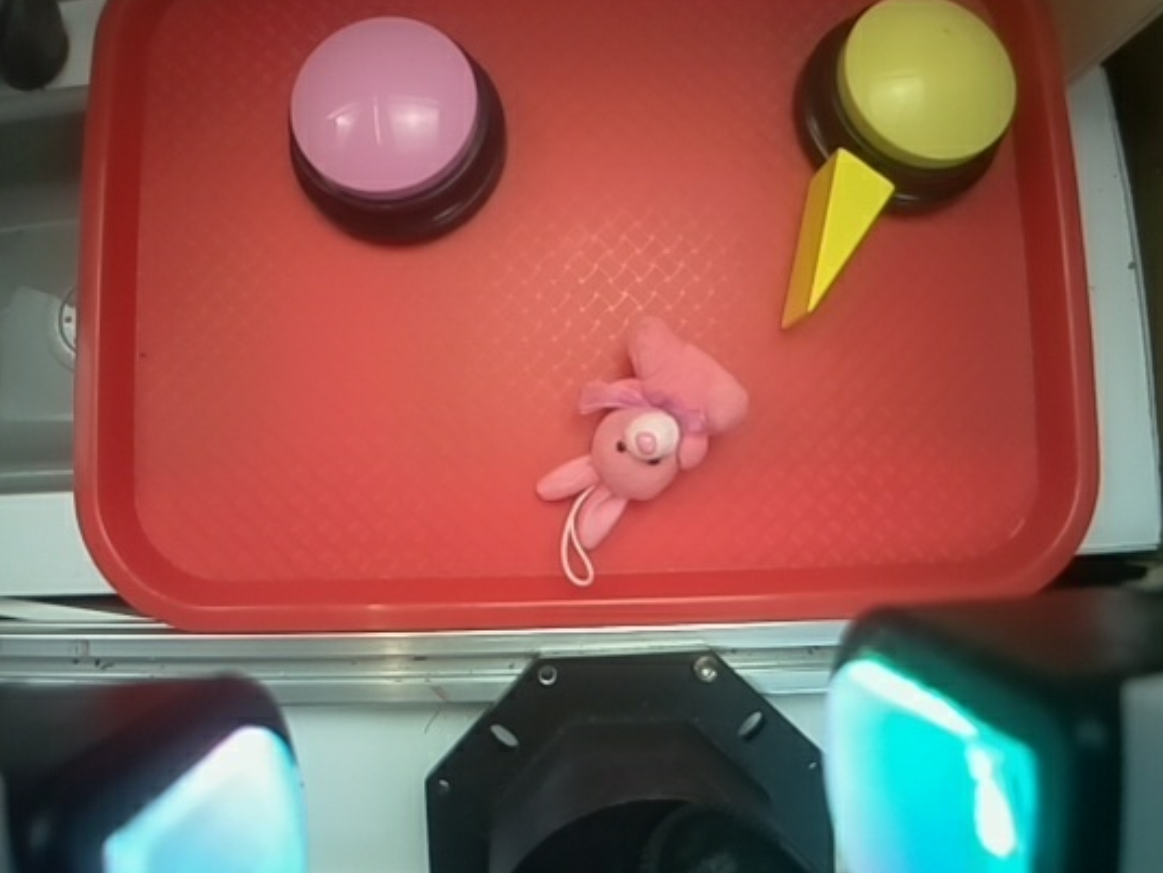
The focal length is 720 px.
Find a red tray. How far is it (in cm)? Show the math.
Location: (345, 525)
Opposite edges: (81, 284), (1083, 284)
Apparent size = 1083 - 81 = 1002 px
True size ~ 40.5 cm
Depth = focal length * true size / apparent size = 720 * 40.5 / 1002 = 29.1 cm
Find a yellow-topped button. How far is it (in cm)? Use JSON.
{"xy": [921, 89], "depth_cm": 25.7}
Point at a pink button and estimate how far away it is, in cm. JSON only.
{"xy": [390, 120], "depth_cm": 25.5}
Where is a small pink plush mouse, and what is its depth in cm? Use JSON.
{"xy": [646, 442], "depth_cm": 25.4}
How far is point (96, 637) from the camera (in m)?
0.276
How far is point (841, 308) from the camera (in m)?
0.289
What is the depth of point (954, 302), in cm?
29.1
